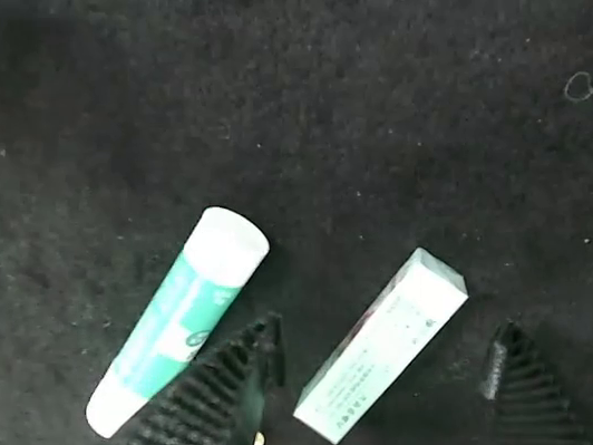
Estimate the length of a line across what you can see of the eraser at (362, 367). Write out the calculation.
True size ~ 6.3 cm
Opposite edges: (312, 428), (448, 266)
Apparent size = sqrt((448 - 312)**2 + (428 - 266)**2) = 212 px
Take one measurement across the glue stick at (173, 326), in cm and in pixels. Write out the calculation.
True size ~ 2.0 cm
Opposite edges: (144, 309), (202, 344)
Apparent size = sqrt((202 - 144)**2 + (344 - 309)**2) = 68 px
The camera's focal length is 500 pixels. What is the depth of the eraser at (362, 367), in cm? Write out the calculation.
Depth = focal length * true size / apparent size = 500 * 6.3 / 212 = 14.9 cm
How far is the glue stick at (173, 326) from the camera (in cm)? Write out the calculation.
Depth = focal length * true size / apparent size = 500 * 2.0 / 68 = 14.7 cm
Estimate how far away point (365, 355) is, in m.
0.139
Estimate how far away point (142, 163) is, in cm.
15.1
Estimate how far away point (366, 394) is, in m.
0.144
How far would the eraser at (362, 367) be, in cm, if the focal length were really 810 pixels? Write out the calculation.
Depth = focal length * true size / apparent size = 810 * 6.3 / 212 = 24.1 cm
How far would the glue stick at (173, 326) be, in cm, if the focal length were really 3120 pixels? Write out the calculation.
Depth = focal length * true size / apparent size = 3120 * 2.0 / 68 = 91.8 cm
